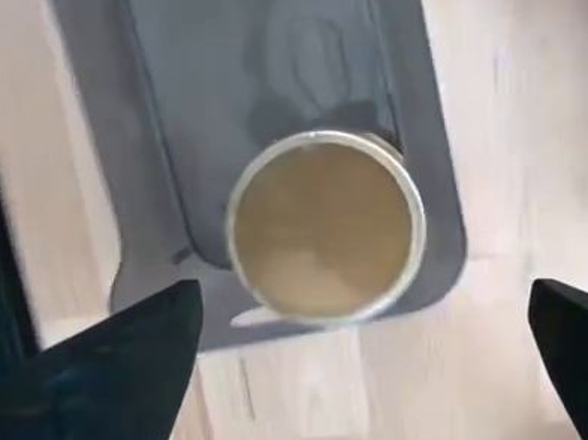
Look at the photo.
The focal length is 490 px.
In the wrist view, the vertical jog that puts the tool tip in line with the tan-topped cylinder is 0.2 inches up.
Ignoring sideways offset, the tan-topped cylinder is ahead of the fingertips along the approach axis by 1.4 inches.
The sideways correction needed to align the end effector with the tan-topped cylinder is 0.4 inches left.
